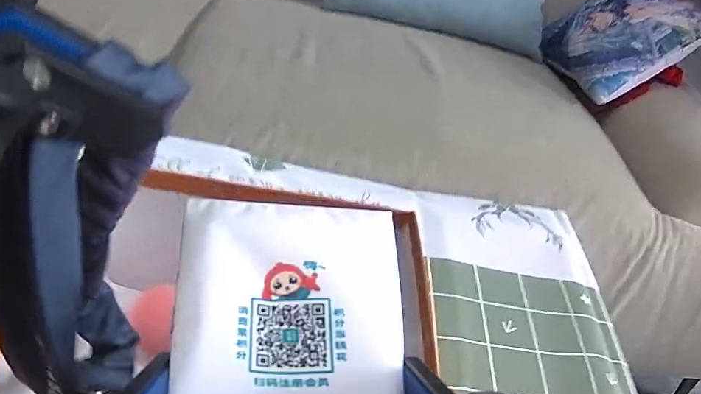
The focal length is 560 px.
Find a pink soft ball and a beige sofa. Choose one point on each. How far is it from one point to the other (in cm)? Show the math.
Pink soft ball: pixel (151, 317), depth ≈ 34.3 cm
Beige sofa: pixel (373, 95), depth ≈ 71.0 cm
Difference across the image ≈ 31.0 cm
Depth difference = 71.0 − 34.3 = 36.7 cm
Distance = √(difference across the image² + depth difference²) = √(31.0² + 36.7²) = 48.0 cm
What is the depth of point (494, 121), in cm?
71.4
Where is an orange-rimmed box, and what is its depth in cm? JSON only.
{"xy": [416, 272], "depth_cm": 31.3}
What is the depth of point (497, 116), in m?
0.730
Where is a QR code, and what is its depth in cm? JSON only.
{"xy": [289, 331], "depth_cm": 12.9}
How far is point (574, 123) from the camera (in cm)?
78.1
